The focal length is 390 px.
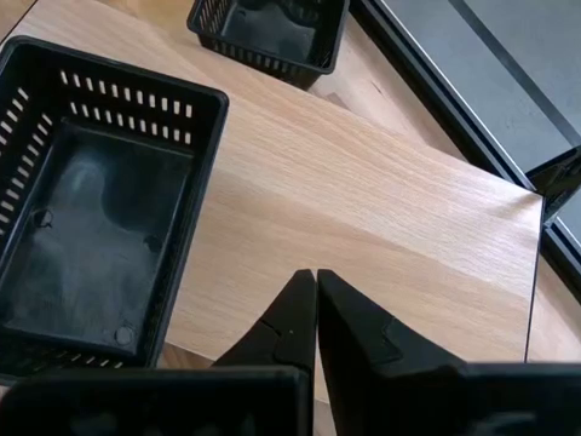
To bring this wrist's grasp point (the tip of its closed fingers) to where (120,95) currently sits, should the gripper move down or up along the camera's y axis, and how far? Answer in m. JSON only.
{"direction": "up", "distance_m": 0.092}

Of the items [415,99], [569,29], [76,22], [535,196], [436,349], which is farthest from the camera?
[569,29]

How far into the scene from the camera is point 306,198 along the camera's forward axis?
0.895 ft

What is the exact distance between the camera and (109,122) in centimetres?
25.5

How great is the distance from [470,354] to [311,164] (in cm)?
16.9

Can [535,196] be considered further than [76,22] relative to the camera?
Yes

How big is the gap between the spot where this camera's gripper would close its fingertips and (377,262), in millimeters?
171

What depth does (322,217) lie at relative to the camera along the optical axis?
271mm

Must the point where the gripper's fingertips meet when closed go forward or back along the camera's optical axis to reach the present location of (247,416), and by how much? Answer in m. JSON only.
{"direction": "back", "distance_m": 0.074}

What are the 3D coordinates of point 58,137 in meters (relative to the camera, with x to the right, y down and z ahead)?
(-0.151, -0.052, 0.252)

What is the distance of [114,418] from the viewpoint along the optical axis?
0.117ft

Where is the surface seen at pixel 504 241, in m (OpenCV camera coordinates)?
(0.163, 0.018, 0.302)

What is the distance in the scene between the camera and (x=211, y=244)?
0.818ft

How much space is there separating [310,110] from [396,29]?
0.156 meters

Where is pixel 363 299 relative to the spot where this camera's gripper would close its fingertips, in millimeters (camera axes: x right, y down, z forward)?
(8, -2, -25)

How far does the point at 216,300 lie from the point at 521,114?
177.7 cm

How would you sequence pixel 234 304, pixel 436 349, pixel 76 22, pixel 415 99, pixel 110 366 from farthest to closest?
1. pixel 415 99
2. pixel 76 22
3. pixel 234 304
4. pixel 110 366
5. pixel 436 349

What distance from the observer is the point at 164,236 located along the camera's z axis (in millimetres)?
249

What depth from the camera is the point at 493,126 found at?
5.164ft

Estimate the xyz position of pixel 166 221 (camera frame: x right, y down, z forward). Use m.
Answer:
(-0.080, 0.002, 0.252)

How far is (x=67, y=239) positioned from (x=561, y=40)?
2283mm

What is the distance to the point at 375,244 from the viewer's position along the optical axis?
276 millimetres

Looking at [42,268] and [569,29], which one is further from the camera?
[569,29]

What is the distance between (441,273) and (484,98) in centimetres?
158.9

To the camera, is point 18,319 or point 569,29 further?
point 569,29

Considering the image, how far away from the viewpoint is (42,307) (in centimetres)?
22.1

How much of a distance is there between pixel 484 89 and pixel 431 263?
162.4 centimetres
